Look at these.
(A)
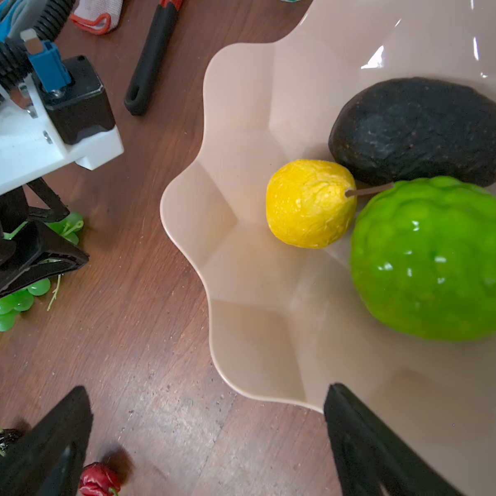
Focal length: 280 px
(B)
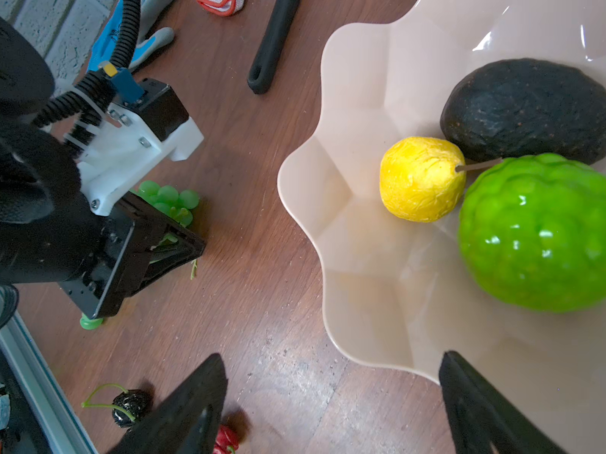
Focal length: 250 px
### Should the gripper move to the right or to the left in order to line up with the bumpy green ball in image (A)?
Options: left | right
right

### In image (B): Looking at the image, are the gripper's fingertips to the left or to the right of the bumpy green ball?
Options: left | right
left

